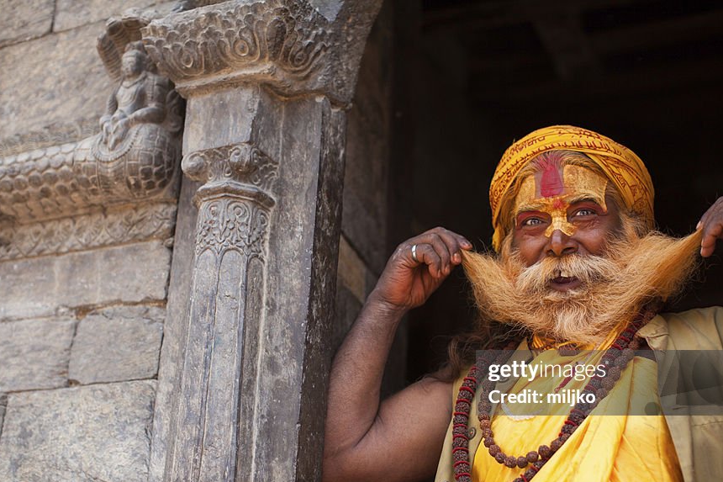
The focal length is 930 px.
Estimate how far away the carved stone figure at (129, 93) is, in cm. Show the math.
Edges: (140, 41), (101, 158)
Physical span: about 41.2 cm
Span in the image = sqrt((140 - 101)^2 + (158 - 41)^2) = 123 px
Depth = focal length * physical span / span in the image = 930 * 41.2 / 123 = 311.5 cm
